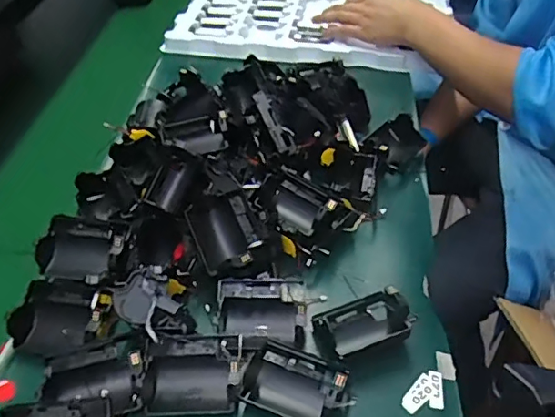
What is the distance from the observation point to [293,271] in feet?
1.650

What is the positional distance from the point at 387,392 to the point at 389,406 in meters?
0.011

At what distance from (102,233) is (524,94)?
0.452 meters

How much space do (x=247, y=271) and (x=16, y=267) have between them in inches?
9.54

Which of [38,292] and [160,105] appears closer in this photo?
[38,292]

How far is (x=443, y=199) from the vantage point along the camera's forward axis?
102.1cm

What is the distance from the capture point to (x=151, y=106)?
2.013ft

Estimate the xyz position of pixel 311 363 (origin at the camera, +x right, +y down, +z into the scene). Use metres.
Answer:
(0.027, 0.120, 0.413)

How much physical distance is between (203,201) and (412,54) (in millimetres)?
412

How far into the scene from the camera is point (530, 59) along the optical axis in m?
0.581

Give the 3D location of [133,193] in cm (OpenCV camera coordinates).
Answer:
(-14.2, -1.5, 52.6)

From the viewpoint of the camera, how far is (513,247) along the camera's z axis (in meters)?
0.712

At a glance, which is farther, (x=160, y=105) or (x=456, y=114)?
(x=456, y=114)

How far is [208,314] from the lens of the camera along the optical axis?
46.2cm

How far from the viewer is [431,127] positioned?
103.1cm

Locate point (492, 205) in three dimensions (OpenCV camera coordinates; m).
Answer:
(0.315, -0.005, 0.769)

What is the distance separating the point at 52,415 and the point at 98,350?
0.057 meters

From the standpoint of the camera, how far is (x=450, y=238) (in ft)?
2.528

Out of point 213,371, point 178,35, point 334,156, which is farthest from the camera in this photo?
point 178,35

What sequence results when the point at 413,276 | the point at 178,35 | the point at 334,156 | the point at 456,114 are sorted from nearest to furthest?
the point at 413,276, the point at 334,156, the point at 178,35, the point at 456,114

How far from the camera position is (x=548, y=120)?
55.6 centimetres

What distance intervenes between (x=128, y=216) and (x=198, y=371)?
0.583 ft

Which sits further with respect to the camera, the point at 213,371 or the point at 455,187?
the point at 455,187
